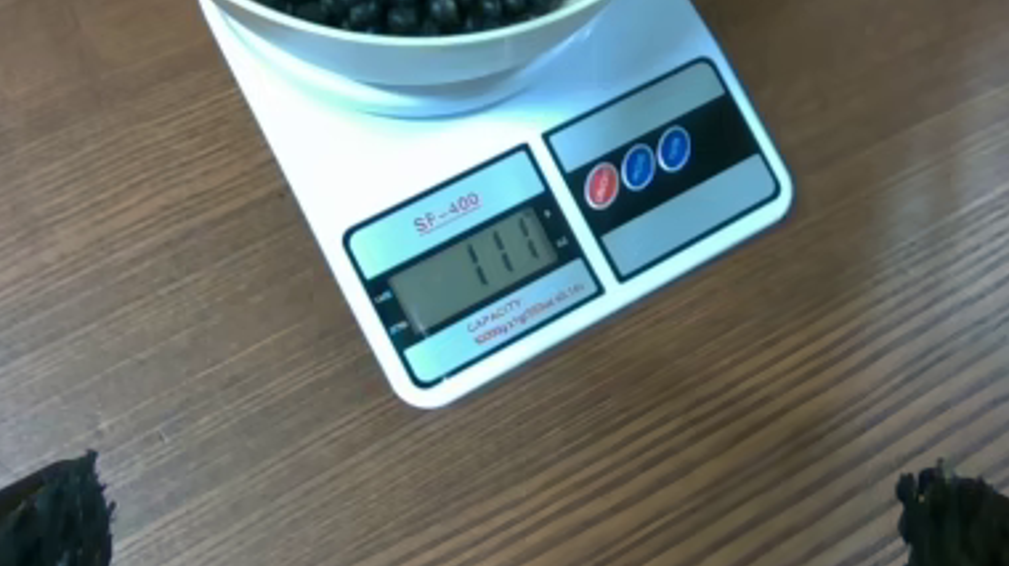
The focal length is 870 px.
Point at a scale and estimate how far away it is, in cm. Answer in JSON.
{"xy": [516, 195], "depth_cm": 28.0}
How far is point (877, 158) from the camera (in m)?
0.323
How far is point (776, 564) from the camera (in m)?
0.279
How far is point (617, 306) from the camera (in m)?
0.281
